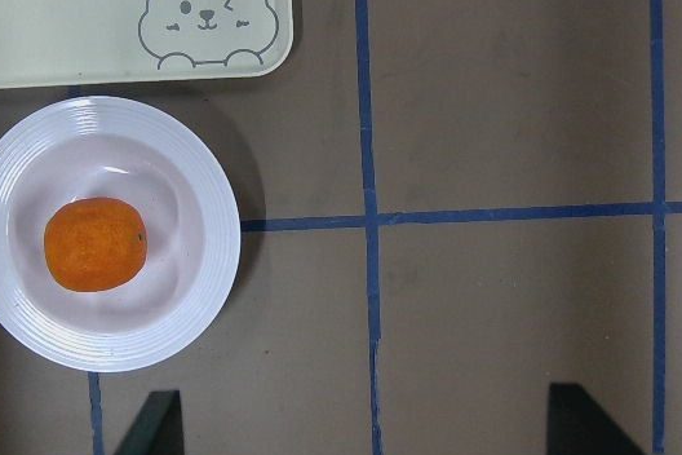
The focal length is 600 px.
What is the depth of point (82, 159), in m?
0.489
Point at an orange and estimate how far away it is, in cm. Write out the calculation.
Location: (94, 235)
Endpoints: (44, 244), (146, 244)
Apparent span = 146 - 44 = 102 px
Physical span ~ 7.3 cm
Distance from the camera = focal length * physical span / apparent span = 600 * 7.3 / 102 = 42.9 cm
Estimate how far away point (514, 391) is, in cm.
51.0
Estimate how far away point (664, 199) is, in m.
0.494
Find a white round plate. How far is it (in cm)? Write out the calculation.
Location: (85, 148)
Endpoints: (103, 97), (103, 371)
Apparent span = 371 - 97 = 274 px
Physical span ~ 22.2 cm
Distance from the camera = focal length * physical span / apparent span = 600 * 22.2 / 274 = 48.6 cm
